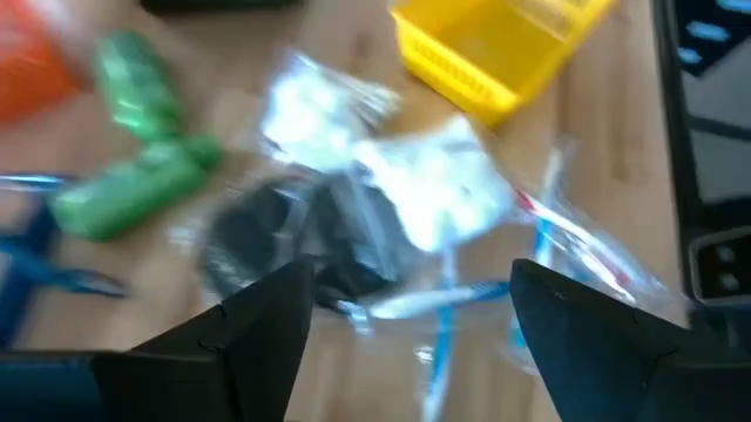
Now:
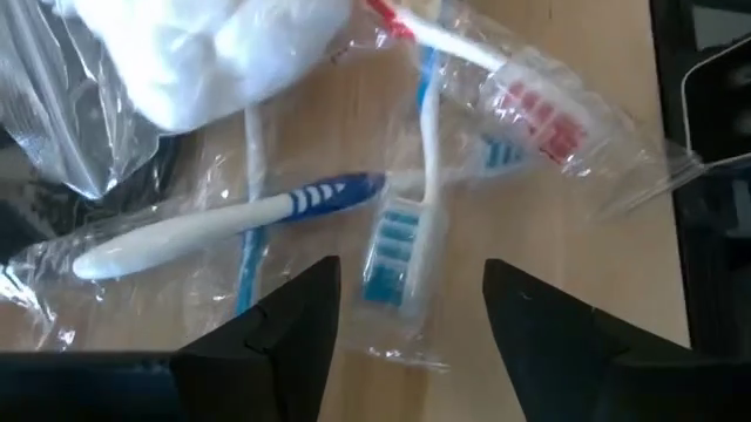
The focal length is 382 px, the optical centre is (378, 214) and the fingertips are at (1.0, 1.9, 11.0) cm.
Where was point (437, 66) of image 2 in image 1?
[551, 233]
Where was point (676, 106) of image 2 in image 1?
[688, 265]
